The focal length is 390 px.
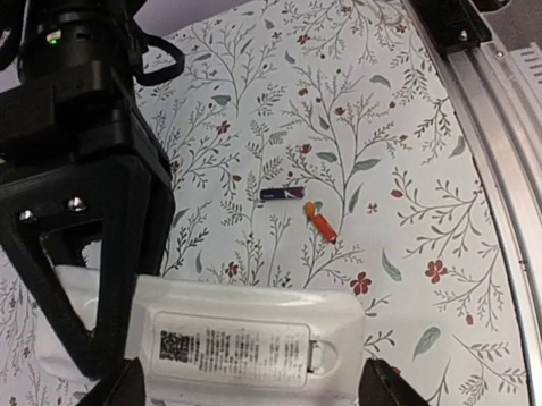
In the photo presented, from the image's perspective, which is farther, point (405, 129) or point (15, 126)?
point (405, 129)

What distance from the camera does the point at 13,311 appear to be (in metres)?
0.458

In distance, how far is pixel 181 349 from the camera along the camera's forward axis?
0.419 ft

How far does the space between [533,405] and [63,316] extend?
0.304 metres

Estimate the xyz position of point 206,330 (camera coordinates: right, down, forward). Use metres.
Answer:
(-0.022, 0.045, 0.130)

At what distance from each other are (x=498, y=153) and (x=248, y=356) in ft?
0.985

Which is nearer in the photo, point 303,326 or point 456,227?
point 303,326

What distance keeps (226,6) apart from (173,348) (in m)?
0.636

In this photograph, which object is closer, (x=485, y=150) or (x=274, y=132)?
(x=485, y=150)

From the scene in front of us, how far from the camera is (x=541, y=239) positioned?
265mm

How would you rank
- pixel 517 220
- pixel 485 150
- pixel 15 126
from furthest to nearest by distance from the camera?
pixel 485 150
pixel 517 220
pixel 15 126

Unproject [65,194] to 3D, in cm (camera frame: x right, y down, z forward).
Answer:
(-7.1, -0.2, 12.1)

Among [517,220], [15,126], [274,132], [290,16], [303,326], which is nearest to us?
[15,126]

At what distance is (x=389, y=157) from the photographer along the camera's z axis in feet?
1.166

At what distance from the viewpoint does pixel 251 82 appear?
476 millimetres

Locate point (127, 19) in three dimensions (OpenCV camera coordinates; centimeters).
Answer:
(-7.1, -9.1, 16.9)

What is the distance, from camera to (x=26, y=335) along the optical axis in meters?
0.426

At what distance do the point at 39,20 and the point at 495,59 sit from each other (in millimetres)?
416

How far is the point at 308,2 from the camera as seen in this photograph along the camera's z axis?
51.6 centimetres

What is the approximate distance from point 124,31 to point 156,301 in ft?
0.412

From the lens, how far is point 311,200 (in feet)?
1.201

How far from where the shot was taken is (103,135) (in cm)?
12.1

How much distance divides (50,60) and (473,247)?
315mm
